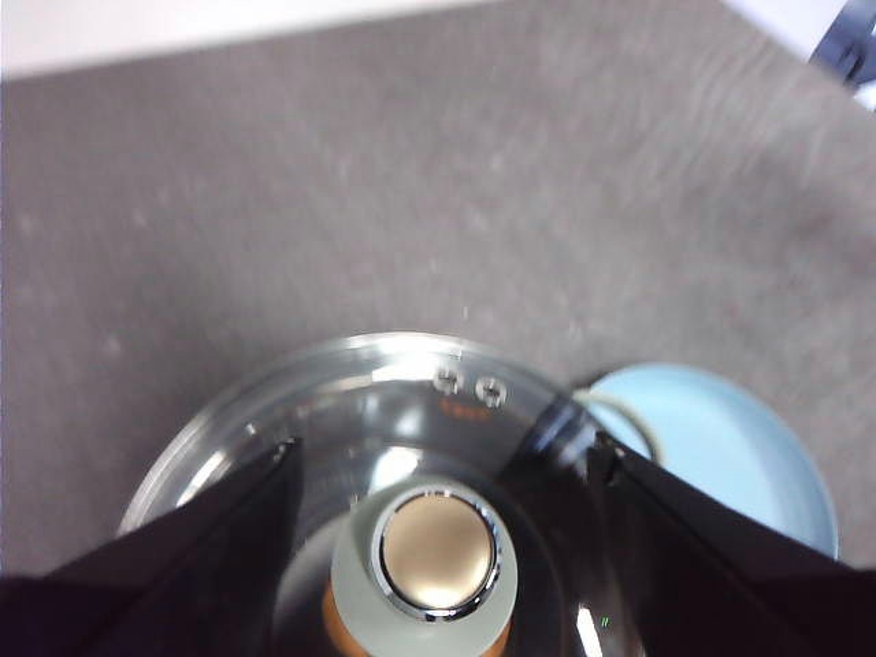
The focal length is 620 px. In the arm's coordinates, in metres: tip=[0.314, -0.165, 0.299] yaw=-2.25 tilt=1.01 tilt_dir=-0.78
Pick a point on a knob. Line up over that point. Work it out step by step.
Knob: pixel (438, 552)
Spot straight below the gripper: (408, 577)
Offset right in the image ≈ 0.010 m
Offset up in the image ≈ 0.008 m
Image right, in the arm's axes = (cos(yaw), sin(yaw)) = (cos(-2.25), sin(-2.25)) = (-0.628, -0.778)
Image up, in the arm's axes = (-sin(yaw), cos(yaw)) = (0.778, -0.628)
Move = offset right × image right + offset up × image up = 0.010 × (-0.628, -0.778) + 0.008 × (0.778, -0.628) = (0.000, -0.013) m
Goal = tip + move = (0.314, -0.165) + (0.000, -0.013) = (0.314, -0.178) m
Length of the move = √(0.000² + (-0.013)²) = 0.013 m
Lined up before the move (within 0.02 m)? 0.013 < 0.02, so yes
